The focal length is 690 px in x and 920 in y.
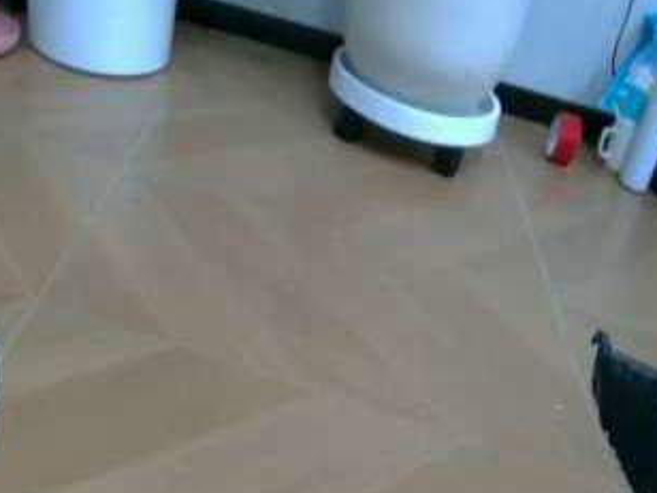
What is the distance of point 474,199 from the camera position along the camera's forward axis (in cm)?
156.8

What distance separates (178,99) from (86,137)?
0.995ft

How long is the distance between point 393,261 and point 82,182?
1.854ft

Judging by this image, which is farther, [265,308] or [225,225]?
[225,225]

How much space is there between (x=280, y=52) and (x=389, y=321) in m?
1.037

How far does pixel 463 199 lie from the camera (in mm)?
1555

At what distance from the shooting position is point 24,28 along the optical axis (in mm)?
1687

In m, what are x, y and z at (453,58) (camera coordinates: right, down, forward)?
(0.248, -0.284, 1.509)

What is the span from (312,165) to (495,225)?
1.270 ft

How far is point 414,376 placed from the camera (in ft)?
3.362

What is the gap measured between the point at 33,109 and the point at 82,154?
0.181m

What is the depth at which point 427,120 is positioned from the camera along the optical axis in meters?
1.534

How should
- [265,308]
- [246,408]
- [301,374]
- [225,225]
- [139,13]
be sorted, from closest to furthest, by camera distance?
[246,408], [301,374], [265,308], [225,225], [139,13]

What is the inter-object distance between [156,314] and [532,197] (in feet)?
3.228

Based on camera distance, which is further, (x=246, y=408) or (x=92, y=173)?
(x=92, y=173)

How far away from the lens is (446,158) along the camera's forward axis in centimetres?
161.2

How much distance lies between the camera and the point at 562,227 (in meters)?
1.564

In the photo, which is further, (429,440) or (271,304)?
(271,304)

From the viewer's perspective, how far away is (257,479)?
0.788m

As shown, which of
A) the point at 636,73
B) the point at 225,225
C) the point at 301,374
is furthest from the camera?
the point at 636,73

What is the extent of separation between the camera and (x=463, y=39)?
1499 mm

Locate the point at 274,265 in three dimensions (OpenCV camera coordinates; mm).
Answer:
(-92, 24, 1146)

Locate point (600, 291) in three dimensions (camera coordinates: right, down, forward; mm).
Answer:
(505, 68, 1389)
